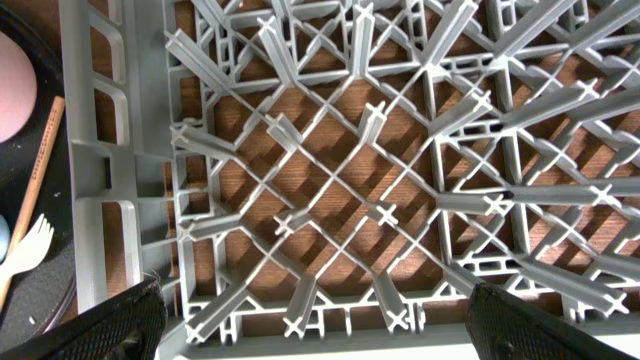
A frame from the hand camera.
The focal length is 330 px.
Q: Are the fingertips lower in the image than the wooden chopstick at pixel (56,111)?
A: Yes.
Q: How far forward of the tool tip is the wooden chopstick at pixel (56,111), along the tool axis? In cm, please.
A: 20 cm from the fingertips.
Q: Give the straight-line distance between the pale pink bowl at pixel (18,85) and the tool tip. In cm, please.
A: I'd put it at 31 cm.
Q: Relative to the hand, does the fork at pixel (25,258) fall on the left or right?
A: Going by the photo, left.
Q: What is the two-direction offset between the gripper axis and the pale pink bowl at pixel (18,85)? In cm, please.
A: It's 24 cm to the left and 3 cm up.
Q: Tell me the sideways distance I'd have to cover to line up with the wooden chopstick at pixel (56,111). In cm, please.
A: From here, 22 cm to the left.
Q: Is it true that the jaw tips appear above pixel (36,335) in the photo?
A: Yes.
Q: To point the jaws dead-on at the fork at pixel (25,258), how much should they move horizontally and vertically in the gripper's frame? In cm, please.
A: The sideways and vertical offset from the gripper's axis to the fork at pixel (25,258) is 25 cm to the left and 10 cm down.
